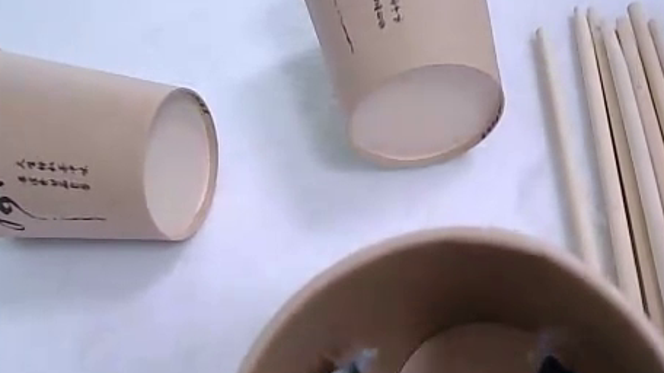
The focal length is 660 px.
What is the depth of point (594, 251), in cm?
20.6
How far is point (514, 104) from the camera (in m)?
0.25
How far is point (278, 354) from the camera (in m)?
0.12
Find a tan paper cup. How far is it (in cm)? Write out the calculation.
Pixel: (50, 149)
Endpoints: (74, 67), (74, 238)
Apparent size = 238 − 67 = 171 px
Physical size ≈ 5.7 cm
Depth = focal length × physical size / apparent size = 660 × 5.7 / 171 = 22.0 cm
